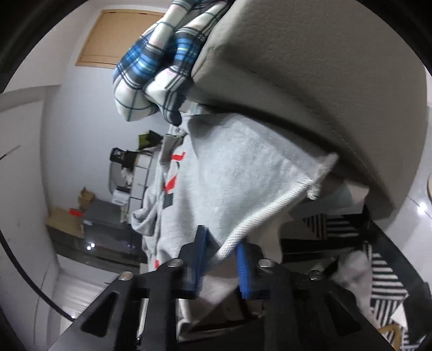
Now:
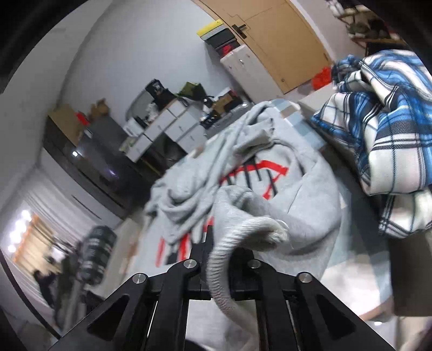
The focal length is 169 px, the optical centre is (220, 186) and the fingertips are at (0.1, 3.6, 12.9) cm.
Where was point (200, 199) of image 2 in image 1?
[157, 208]
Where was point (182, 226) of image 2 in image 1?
[154, 235]
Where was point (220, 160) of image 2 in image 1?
[160, 173]
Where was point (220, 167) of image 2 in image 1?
[161, 178]
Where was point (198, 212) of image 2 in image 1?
[158, 217]
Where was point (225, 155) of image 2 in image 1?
[161, 168]
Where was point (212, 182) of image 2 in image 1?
[158, 191]
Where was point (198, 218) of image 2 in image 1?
[159, 222]
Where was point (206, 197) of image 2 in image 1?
[159, 204]
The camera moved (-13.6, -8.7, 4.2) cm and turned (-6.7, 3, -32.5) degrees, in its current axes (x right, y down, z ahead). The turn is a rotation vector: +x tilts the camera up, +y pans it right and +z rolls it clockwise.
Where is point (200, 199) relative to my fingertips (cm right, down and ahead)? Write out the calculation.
Match in image 1: (157, 208)
Lens distortion: too large to triangulate
Estimated depth ≈ 33.2 cm
Right of the camera ≈ -4.1 cm
Down from the camera ≈ 2.7 cm
Offset = (right, down, depth) − fingertips = (-4.1, 2.7, 33.2) − (0.1, 3.6, 12.9) = (-4.2, -0.9, 20.3) cm
Would the fingertips close on that exact spot? no
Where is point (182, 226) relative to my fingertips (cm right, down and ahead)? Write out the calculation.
Match in image 1: (154, 235)
Lens distortion: too large to triangulate
Estimated depth ≈ 31.7 cm
Right of the camera ≈ -7.4 cm
Down from the camera ≈ 8.0 cm
Offset = (right, down, depth) − fingertips = (-7.4, 8.0, 31.7) − (0.1, 3.6, 12.9) = (-7.5, 4.4, 18.8) cm
Would the fingertips close on that exact spot? no
